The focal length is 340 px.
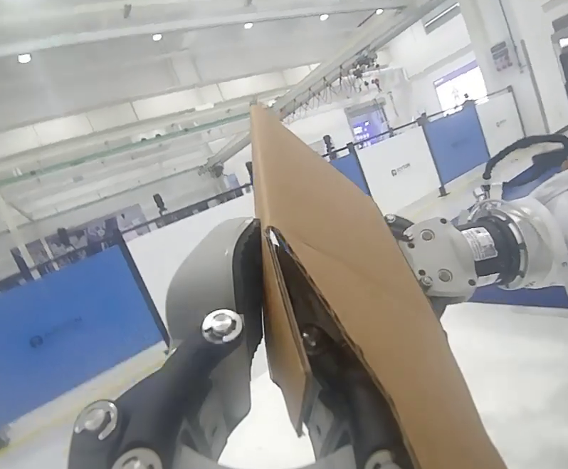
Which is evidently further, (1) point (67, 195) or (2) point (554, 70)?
(1) point (67, 195)

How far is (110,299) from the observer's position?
9.444ft

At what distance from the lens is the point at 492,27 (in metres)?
5.025

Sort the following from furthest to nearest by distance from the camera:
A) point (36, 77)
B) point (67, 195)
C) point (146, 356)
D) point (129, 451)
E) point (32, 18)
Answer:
1. point (67, 195)
2. point (36, 77)
3. point (32, 18)
4. point (146, 356)
5. point (129, 451)

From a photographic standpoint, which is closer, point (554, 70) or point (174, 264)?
point (174, 264)

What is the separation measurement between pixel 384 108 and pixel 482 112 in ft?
6.314

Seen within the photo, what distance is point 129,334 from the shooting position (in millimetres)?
2944

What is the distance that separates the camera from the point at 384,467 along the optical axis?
0.204 ft

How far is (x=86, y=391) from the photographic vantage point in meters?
2.720

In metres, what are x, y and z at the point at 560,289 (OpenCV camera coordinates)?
(0.436, 0.085, 0.536)

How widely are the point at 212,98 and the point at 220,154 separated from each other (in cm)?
106.1

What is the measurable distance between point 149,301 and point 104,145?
410.0 centimetres

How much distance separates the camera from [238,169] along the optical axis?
22.844ft

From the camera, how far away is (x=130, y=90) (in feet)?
18.384

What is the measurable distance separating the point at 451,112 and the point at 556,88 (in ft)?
5.383

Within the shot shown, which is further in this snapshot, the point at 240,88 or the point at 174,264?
the point at 240,88

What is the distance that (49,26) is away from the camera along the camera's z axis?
13.173 feet

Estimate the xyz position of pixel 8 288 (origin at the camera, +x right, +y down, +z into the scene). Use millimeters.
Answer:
(-2280, 438, 2613)

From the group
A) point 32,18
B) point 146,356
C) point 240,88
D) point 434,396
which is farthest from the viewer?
point 240,88

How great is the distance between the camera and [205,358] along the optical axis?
3.16 inches

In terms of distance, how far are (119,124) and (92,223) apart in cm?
180.2

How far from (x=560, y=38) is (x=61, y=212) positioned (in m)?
8.868

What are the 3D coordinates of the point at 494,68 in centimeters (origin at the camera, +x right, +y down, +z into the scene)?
(314.9, -247.7, 523.0)
